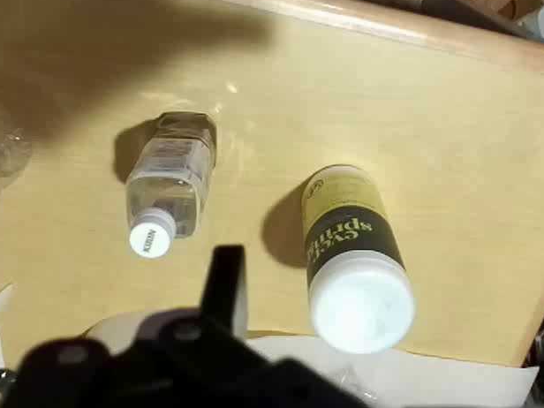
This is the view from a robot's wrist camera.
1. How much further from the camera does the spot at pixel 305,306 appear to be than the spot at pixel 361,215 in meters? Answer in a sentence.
That's about 0.175m.
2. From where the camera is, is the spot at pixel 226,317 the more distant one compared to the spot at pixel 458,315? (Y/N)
N
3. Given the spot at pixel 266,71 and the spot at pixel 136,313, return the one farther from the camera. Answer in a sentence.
It would be the spot at pixel 136,313.
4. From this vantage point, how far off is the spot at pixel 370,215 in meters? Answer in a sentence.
I'd say 0.598m.
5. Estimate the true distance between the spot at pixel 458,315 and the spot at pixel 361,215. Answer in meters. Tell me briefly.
Estimated: 0.262m.
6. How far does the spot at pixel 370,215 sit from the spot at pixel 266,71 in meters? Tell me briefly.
About 0.181m apart.
